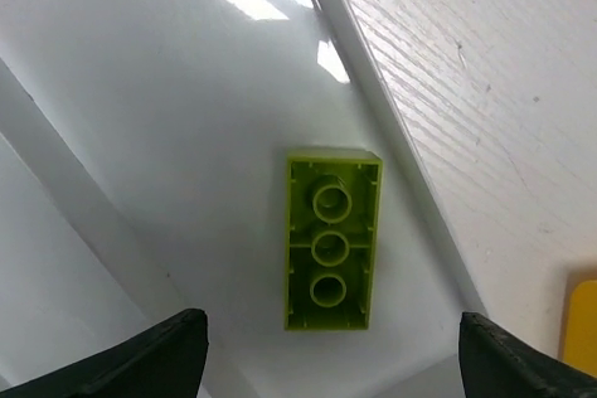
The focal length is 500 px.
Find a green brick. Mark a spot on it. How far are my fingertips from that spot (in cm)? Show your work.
Where the fingertips would meet: at (330, 322), depth ≈ 14.9 cm
Green brick: at (334, 183), depth ≈ 16.4 cm
Forward = object depth − fingertip depth = 16.4 − 14.9 = 1.5 cm
Right of the fingertips ≈ 0.1 cm
Down from the fingertips ≈ -4.4 cm
Total distance = √(forward² + right² + down²) = √(1.5² + 0.1² + (-4.4)²) = 4.6 cm
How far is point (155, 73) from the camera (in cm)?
16.3
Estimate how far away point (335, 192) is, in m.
0.168
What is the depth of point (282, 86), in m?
0.171
